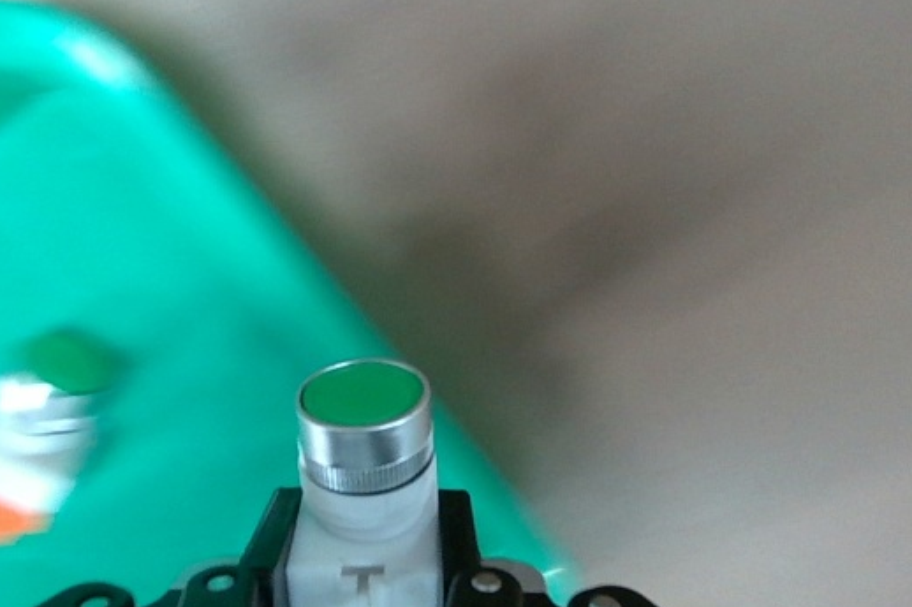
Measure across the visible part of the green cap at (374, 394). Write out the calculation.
Physical span: about 2.4 cm
Opposite edges: (301, 394), (421, 394)
Span in the image = 421 - 301 = 120 px
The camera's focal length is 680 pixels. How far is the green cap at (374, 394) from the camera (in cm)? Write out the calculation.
Depth = focal length * physical span / span in the image = 680 * 2.4 / 120 = 13.6 cm
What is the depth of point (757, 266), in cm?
21.7
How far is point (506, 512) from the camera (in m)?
0.227
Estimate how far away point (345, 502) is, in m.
0.128
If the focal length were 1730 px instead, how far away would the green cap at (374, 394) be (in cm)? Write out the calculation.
Depth = focal length * physical span / span in the image = 1730 * 2.4 / 120 = 34.6 cm
